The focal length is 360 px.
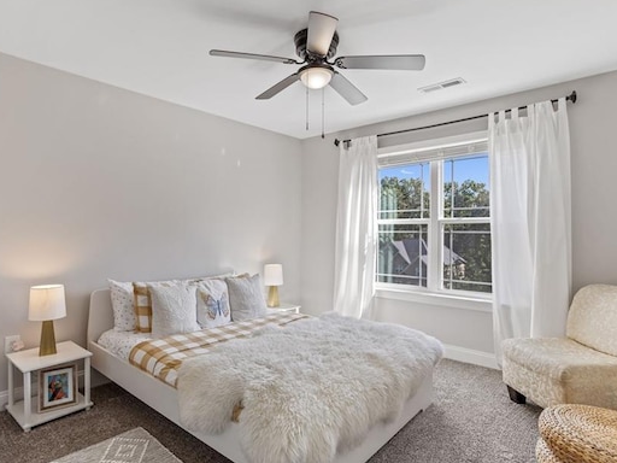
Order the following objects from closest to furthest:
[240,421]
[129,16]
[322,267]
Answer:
[240,421], [129,16], [322,267]

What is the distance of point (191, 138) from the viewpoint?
369 centimetres

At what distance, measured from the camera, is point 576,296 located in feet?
9.90

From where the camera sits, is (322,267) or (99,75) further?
(322,267)

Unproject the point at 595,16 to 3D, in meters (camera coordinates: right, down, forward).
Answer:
(1.71, -1.28, 2.26)

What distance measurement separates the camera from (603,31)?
2.44m

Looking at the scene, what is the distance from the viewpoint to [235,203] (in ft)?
13.6

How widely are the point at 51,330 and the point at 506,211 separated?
3.89 metres

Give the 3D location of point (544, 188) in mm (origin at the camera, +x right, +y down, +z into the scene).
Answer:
(2026, -366, 3216)

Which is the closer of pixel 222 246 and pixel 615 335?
pixel 615 335

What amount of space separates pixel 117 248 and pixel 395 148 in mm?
3095

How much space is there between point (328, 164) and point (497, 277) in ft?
7.92

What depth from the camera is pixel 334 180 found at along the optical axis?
4728 mm

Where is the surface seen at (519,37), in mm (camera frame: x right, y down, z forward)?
(1393, -1279, 2478)

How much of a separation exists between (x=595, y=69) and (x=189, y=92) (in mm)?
3369

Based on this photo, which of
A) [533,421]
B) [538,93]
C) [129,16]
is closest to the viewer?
[129,16]

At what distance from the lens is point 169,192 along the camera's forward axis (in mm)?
3505

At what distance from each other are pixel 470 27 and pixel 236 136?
261cm

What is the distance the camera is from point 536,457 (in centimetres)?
210

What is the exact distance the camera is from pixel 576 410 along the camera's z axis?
6.73ft

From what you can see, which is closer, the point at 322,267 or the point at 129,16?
the point at 129,16

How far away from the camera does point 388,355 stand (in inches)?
89.2

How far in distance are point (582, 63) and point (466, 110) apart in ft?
3.24
